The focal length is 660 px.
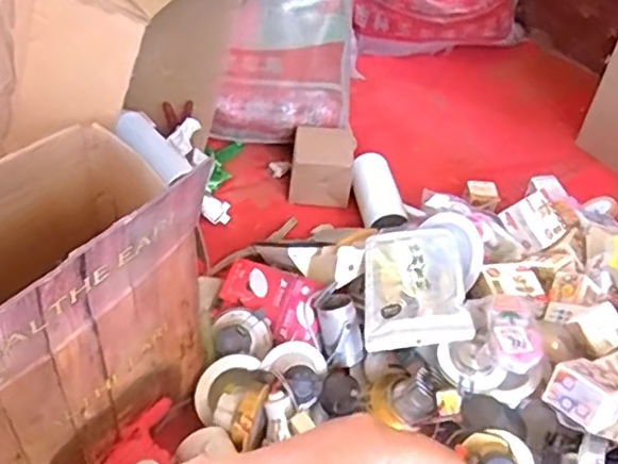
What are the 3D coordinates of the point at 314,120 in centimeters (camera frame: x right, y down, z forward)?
(1.0, -21.4, 127.8)

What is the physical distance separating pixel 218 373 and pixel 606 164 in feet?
3.282

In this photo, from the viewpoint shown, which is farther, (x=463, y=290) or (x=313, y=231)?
(x=313, y=231)

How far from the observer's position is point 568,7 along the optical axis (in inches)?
65.43

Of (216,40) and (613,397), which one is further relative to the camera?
(216,40)

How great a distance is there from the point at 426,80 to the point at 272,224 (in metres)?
0.653

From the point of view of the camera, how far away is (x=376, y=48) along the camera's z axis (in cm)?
162.7

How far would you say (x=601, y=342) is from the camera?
0.854 metres

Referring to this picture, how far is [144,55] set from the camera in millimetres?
1109

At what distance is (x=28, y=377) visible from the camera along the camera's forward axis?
56.2cm

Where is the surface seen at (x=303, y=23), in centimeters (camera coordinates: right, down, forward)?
(-1.1, -41.3, 131.8)

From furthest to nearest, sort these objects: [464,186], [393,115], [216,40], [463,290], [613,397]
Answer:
[393,115], [464,186], [216,40], [463,290], [613,397]

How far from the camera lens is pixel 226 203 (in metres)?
1.157

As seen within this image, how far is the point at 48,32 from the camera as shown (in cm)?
80.0

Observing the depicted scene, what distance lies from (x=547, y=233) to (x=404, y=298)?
0.973ft

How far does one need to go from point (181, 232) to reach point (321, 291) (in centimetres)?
36.0

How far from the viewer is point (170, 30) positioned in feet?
3.580

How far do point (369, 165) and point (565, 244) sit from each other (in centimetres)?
37.9

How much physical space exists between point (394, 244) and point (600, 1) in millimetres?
999

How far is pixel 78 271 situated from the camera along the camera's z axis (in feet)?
1.736

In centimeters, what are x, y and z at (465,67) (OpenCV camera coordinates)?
(40.0, -42.1, 169.9)

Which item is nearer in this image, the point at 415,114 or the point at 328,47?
the point at 328,47

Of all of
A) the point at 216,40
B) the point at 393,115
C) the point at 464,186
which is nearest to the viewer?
the point at 216,40
